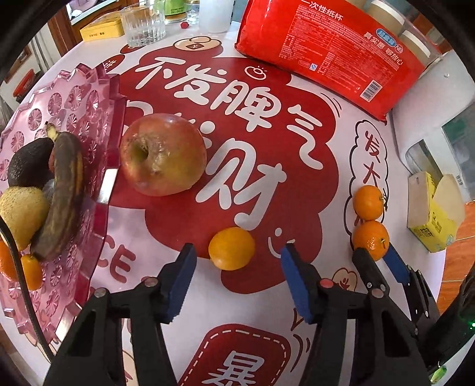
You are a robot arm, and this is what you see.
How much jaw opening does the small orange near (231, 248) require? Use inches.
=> 1.4
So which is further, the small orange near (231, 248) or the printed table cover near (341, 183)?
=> printed table cover
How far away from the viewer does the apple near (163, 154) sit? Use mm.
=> 105
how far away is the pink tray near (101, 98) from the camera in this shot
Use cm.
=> 10.7
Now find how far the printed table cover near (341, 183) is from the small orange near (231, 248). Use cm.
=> 14.9
